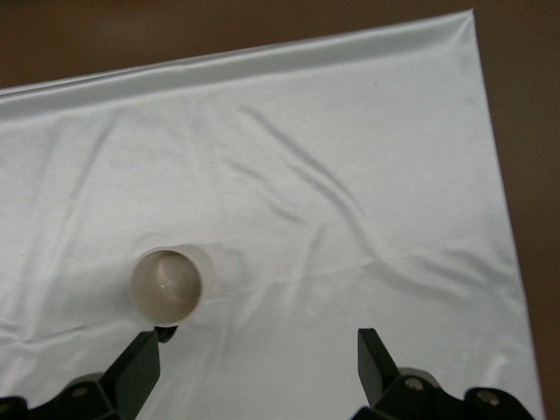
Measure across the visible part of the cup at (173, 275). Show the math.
Physical size ≈ 10.8 cm
Endpoints: (141, 313), (198, 247)
Size in pixels = √((198 − 141)² + (313 − 247)²) = 87 px
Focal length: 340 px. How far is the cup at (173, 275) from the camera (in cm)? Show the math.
Depth = focal length × physical size ÷ size in pixels = 340 × 10.8 ÷ 87 = 42.2 cm
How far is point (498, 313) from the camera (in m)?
0.474
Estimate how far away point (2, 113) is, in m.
0.494
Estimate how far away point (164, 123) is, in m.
0.486
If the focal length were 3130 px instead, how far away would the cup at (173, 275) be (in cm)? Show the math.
Depth = focal length × physical size ÷ size in pixels = 3130 × 10.8 ÷ 87 = 388.6 cm
